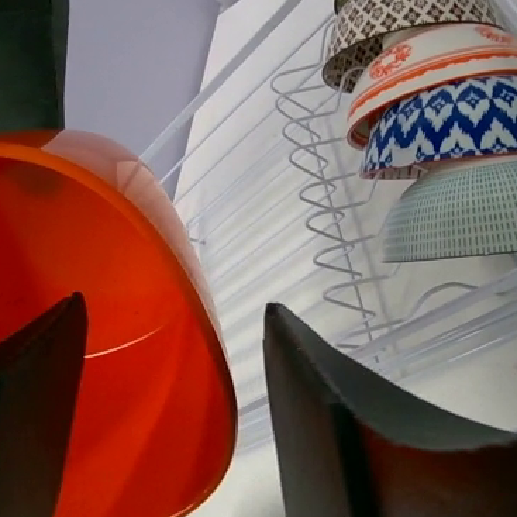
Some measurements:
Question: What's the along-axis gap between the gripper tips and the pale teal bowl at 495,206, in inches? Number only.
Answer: 3.5

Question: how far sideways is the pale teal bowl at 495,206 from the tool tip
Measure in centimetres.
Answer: right: 13.6

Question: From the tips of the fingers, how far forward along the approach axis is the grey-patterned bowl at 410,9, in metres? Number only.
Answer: 0.228

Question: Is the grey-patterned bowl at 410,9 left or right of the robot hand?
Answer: right

